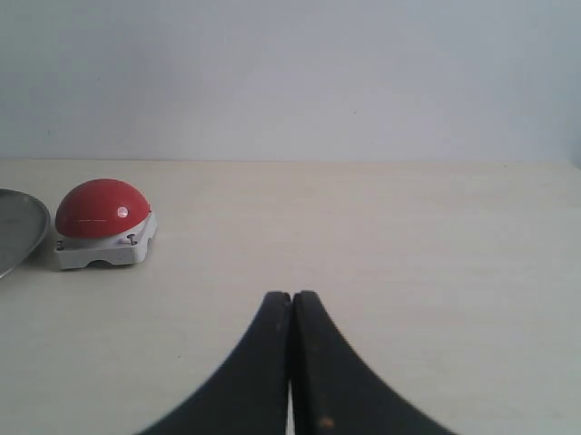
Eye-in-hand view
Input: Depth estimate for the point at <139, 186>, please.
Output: 638 mm
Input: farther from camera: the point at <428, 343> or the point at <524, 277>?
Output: the point at <524, 277>
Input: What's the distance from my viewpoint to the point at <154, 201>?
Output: 600 mm
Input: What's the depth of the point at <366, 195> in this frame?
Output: 624 mm
